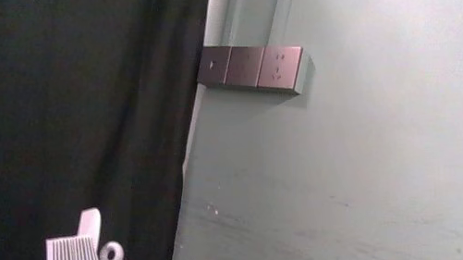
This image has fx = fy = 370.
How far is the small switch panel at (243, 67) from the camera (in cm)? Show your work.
True span ~ 8.7 cm
Endpoints: (240, 87), (248, 46)
Apparent span = sqrt((248 - 240)**2 + (87 - 46)**2) = 42 px
Depth = focal length * true span / apparent span = 370 * 8.7 / 42 = 76.6 cm
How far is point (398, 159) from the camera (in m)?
0.644
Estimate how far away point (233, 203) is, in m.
0.833
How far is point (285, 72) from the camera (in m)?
0.724
